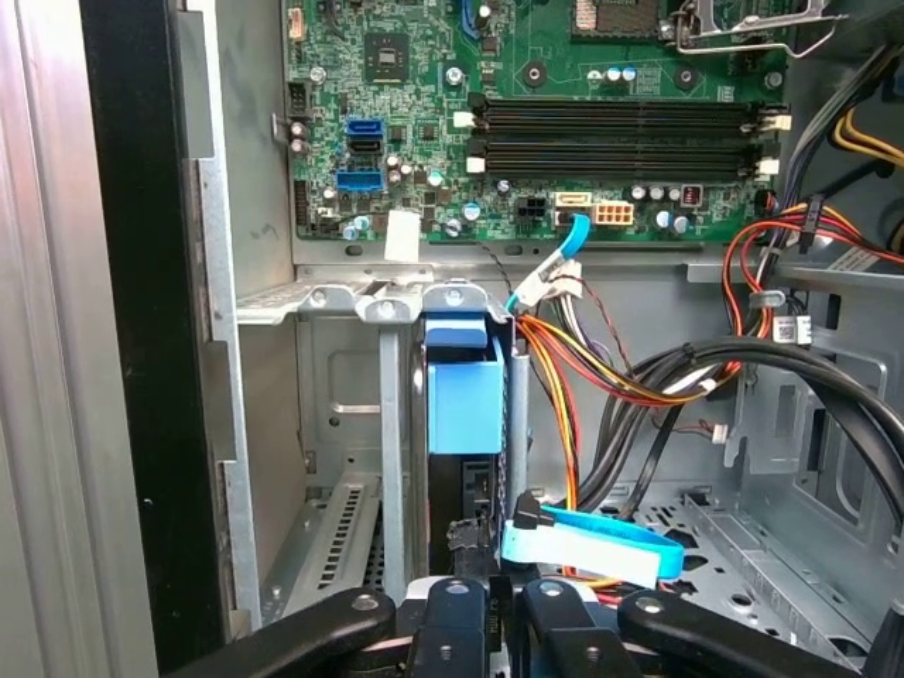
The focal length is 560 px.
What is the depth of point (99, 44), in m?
0.122
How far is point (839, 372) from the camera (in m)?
0.216
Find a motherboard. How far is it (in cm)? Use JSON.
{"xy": [495, 119], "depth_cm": 27.3}
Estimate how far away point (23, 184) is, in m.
0.294
